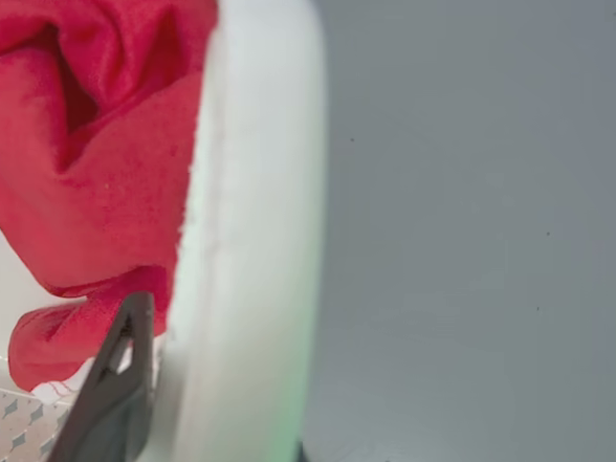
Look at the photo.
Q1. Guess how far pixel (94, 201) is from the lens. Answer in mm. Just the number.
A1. 162

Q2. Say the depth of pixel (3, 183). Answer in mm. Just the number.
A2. 169

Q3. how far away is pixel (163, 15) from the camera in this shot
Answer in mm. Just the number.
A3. 174

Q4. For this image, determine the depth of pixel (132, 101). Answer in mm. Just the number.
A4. 173

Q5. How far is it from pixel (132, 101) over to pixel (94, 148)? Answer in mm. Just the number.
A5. 23

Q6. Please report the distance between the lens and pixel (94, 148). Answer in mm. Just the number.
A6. 161

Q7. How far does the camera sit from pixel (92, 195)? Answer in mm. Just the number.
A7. 162

